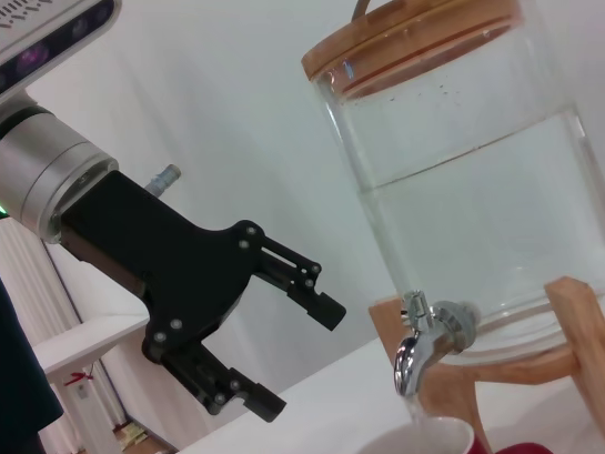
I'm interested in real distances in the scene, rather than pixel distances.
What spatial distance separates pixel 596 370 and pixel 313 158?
56.9cm

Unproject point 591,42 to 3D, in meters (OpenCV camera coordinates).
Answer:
(0.225, -0.144, 0.520)

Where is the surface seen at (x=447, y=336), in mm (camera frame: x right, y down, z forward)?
(88, 67, 405)

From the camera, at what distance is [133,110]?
128.7cm

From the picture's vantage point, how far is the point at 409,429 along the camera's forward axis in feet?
1.412

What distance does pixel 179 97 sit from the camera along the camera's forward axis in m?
1.124

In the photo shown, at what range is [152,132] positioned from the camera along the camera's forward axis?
125.8 cm

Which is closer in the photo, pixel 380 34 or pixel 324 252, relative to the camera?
pixel 380 34

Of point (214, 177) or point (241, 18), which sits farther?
point (214, 177)

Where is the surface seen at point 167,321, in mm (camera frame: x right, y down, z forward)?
(-71, 50, 358)

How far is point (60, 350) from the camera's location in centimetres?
206.7

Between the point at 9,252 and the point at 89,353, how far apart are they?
1.218 meters

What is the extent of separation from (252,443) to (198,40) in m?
0.586

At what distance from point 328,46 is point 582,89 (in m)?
0.256

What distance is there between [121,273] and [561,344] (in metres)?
0.252

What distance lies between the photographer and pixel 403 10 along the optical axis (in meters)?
0.375

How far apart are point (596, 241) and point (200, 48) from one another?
75.5cm

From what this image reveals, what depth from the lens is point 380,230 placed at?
42.7 centimetres

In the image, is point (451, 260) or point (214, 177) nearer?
point (451, 260)

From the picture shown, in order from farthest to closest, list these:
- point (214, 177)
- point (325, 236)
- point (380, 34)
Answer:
point (214, 177), point (325, 236), point (380, 34)

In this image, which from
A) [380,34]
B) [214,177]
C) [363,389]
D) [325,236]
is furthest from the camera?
[214,177]

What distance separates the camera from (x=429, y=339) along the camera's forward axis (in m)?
0.402

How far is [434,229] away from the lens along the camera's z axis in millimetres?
406
